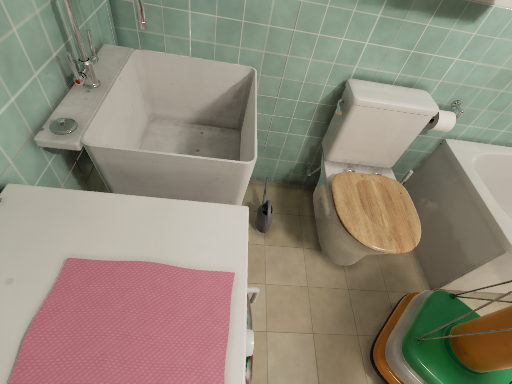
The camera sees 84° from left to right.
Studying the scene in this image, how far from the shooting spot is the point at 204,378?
0.483 metres

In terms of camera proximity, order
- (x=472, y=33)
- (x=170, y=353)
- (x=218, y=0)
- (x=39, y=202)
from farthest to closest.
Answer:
(x=472, y=33), (x=218, y=0), (x=39, y=202), (x=170, y=353)

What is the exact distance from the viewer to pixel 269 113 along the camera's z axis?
4.942 ft

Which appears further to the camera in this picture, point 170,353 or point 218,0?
point 218,0

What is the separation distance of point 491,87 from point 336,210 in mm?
987

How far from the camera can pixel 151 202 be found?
690 mm

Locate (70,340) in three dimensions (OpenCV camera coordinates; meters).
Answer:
(-0.320, 0.256, 0.486)

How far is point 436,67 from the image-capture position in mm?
1308

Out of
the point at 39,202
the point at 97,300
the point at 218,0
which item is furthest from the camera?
the point at 218,0

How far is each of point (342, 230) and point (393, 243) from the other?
0.217 meters

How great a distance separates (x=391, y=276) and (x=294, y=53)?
1323 mm

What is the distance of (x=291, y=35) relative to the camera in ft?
3.935

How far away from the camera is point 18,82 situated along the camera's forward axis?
2.217 feet

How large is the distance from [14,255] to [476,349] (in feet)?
4.657

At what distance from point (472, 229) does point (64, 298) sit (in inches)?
65.78

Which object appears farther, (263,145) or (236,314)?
(263,145)

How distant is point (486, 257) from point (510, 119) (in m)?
0.799

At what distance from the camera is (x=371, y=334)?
4.645 ft

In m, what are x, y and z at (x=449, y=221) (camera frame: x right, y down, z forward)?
(1.054, 0.161, 1.538)

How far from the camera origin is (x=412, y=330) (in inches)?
45.98

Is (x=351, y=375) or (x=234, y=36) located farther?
(x=351, y=375)

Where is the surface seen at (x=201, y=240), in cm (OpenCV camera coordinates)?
(-12.5, 11.1, 64.8)

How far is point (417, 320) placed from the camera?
119.9 centimetres
